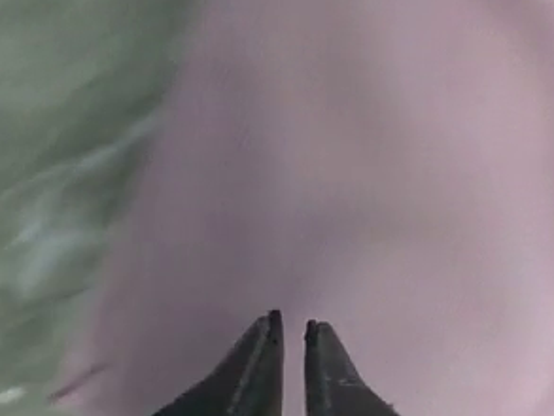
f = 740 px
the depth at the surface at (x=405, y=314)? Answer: 20.4 cm
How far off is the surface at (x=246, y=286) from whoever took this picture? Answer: 18.2 cm
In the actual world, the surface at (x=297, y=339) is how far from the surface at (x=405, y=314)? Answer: 3.3 cm
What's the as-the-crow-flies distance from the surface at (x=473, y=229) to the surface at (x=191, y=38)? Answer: 9.8 cm
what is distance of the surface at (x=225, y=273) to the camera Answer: 17.8 cm
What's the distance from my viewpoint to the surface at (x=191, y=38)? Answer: 15.2 cm
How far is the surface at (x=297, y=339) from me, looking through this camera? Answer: 19.2 cm
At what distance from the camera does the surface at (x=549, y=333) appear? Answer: 23.4 cm
